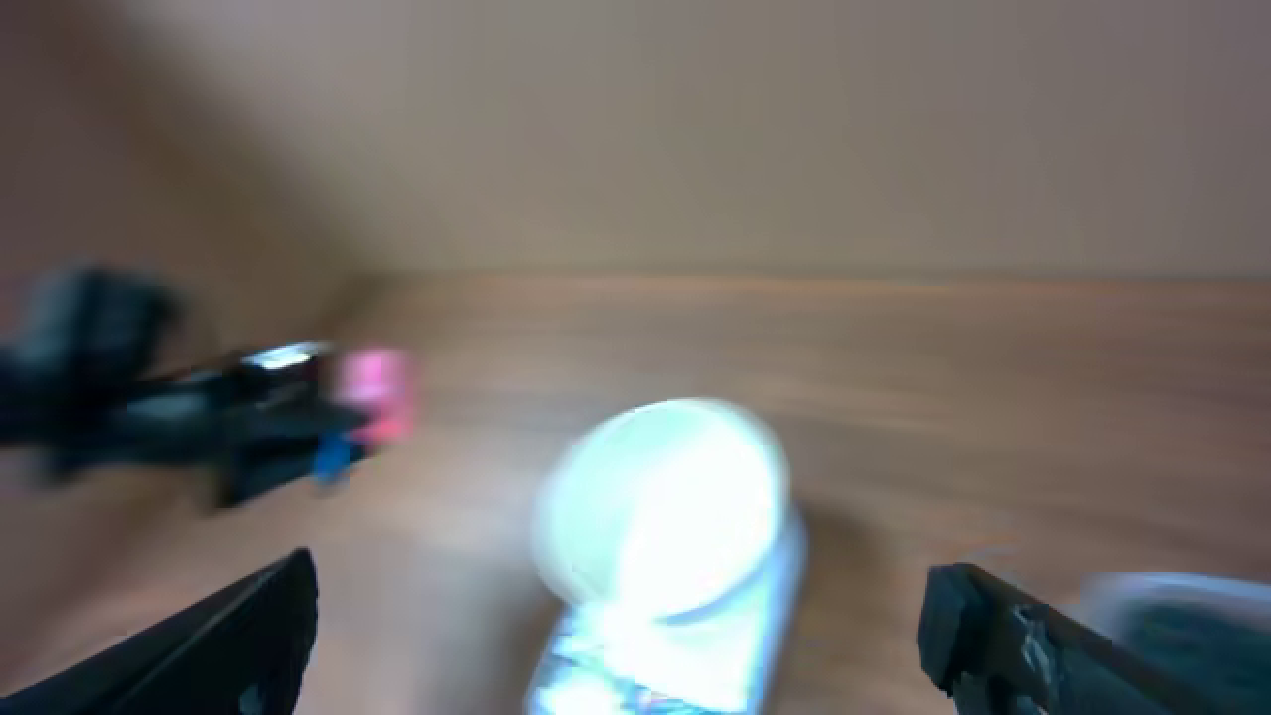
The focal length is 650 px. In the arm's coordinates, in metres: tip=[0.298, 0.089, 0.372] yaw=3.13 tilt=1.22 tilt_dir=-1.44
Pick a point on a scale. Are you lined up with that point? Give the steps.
Scale: pixel (686, 664)
Spot straight below the gripper: below the picture
Gap right in the picture ≈ -0.094 m
Gap up in the picture ≈ 0.113 m
Picture right, in the arm's axes = (cos(yaw), sin(yaw)) = (cos(3.13), sin(3.13)) = (-1.000, 0.012)
Picture up, in the arm's axes = (-sin(yaw), cos(yaw)) = (-0.012, -1.000)
Move = gap right × picture right + gap up × picture up = -0.094 × (-1.000, 0.012) + 0.113 × (-0.012, -1.000) = (0.093, -0.114) m
New position = tip + move = (0.298, 0.089) + (0.093, -0.114) = (0.391, -0.025) m
Length of the move = √(0.093² + (-0.114)²) = 0.147 m
Lined up (within 0.02 m)? 0.147 ≥ 0.02, so no
